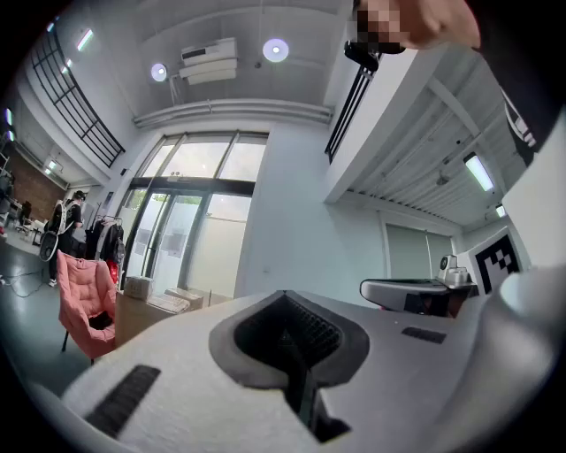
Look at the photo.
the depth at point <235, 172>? ~2.639 metres
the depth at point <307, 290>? ~1.627 metres
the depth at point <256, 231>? ~1.870 metres
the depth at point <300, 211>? ~2.039 metres
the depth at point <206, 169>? ~2.612 metres
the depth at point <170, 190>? ~2.331 metres
